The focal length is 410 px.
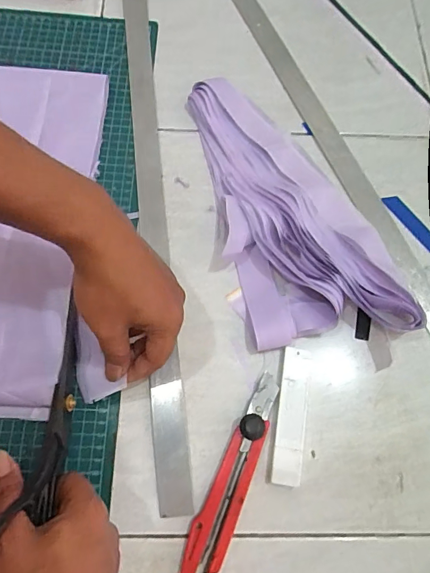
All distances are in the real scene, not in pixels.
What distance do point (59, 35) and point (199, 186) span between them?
264mm

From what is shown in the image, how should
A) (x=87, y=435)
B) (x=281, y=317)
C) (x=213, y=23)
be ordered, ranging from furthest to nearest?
(x=213, y=23)
(x=281, y=317)
(x=87, y=435)

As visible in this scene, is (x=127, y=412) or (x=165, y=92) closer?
(x=127, y=412)

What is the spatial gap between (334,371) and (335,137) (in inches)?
10.45

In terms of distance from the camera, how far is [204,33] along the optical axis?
512 millimetres

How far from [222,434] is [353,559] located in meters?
0.145

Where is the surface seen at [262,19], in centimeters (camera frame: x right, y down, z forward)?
(5.9, -33.1, 51.9)

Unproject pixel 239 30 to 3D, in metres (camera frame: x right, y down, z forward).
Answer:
(0.031, -0.313, 0.511)

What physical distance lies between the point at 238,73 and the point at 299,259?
248 millimetres

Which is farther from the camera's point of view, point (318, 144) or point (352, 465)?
point (318, 144)

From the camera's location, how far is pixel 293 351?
382 millimetres

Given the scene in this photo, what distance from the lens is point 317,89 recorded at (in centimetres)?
49.3

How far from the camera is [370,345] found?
395 mm

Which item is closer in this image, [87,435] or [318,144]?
[87,435]

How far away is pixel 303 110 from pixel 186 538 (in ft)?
1.485

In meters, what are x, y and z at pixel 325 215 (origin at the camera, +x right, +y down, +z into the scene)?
(0.114, -0.074, 0.430)

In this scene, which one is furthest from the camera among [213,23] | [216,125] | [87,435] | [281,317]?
[213,23]

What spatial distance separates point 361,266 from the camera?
1.337 feet

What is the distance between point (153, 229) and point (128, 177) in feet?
0.223

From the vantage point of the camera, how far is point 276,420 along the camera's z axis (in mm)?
365

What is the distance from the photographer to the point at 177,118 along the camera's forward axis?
47.3 centimetres

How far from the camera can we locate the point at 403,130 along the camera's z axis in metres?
0.481

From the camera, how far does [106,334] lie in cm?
30.2
